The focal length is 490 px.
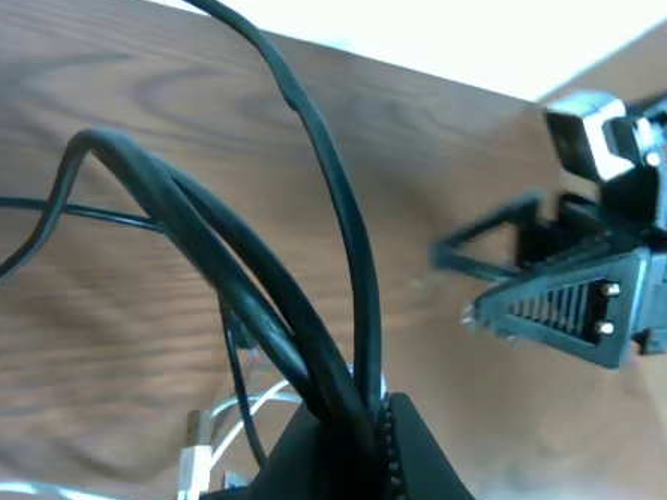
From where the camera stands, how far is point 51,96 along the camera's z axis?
0.363 m

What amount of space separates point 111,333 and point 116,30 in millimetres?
257

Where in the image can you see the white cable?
(198, 458)

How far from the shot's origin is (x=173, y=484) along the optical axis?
1.064ft

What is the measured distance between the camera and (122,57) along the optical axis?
411 mm

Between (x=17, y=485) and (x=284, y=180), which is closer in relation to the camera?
(x=17, y=485)

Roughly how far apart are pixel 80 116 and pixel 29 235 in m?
0.104

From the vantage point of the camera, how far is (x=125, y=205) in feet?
1.214

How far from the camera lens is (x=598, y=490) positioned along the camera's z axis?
2.093 feet

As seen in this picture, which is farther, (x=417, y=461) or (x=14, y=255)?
(x=14, y=255)

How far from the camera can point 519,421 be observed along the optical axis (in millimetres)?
579

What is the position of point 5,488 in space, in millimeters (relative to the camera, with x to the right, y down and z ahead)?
(-179, 131, 273)

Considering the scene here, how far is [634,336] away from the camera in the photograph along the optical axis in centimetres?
23.4

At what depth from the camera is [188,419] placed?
1.130ft

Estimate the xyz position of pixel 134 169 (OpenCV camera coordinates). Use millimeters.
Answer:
(-34, -14, 84)

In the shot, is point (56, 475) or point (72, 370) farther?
point (72, 370)

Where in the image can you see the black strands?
[311,339]

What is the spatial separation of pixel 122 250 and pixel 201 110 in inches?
6.20

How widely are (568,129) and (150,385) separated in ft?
1.003
